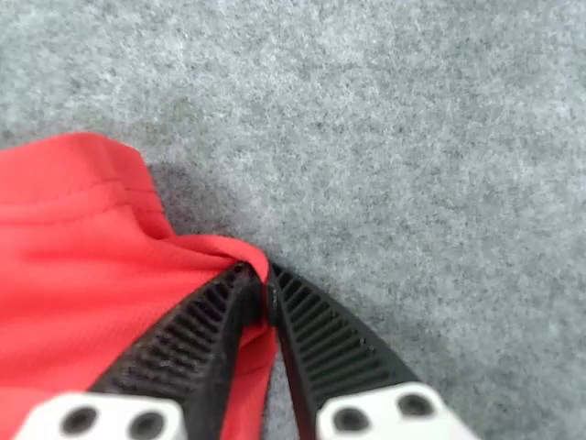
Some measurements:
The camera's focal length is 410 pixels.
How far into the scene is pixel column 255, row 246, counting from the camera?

13.0 cm

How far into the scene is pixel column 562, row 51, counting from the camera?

14.1 cm

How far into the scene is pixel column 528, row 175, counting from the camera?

13.8 cm

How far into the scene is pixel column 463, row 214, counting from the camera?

13.5 cm

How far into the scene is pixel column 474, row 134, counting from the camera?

13.7 cm

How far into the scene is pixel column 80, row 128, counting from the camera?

12.9 cm

